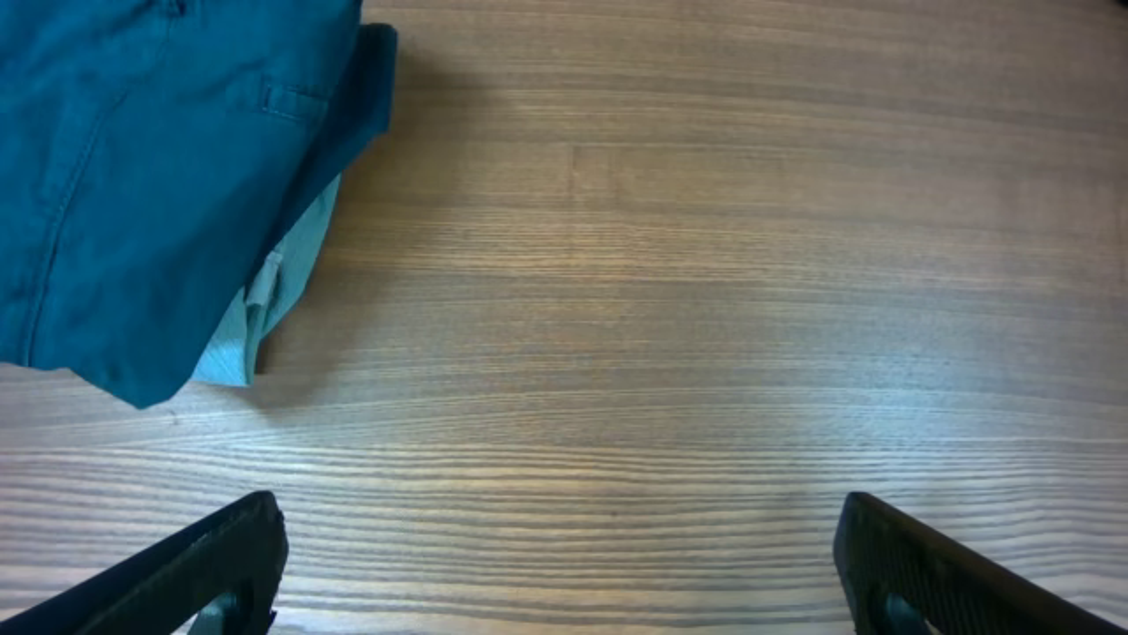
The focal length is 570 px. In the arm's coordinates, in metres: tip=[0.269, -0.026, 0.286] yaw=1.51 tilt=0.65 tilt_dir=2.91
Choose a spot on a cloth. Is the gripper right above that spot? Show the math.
Cloth: at (194, 108)
Spot straight below the gripper: (506, 448)
Error right in the image ≈ -0.142 m
Error up in the image ≈ 0.146 m
Image right, in the arm's axes = (cos(yaw), sin(yaw)) = (cos(1.51), sin(1.51)) = (0.061, 0.998)
Image up, in the arm's axes = (-sin(yaw), cos(yaw)) = (-0.998, 0.061)
Move = error right × image right + error up × image up = -0.142 × (0.061, 0.998) + 0.146 × (-0.998, 0.061) = (-0.154, -0.133) m
New position = tip + move = (0.269, -0.026) + (-0.154, -0.133) = (0.115, -0.159) m
Distance to move = √((-0.154)² + (-0.133)²) = 0.203 m
Lined up (within 0.02 m)? 0.203 ≥ 0.02, so no
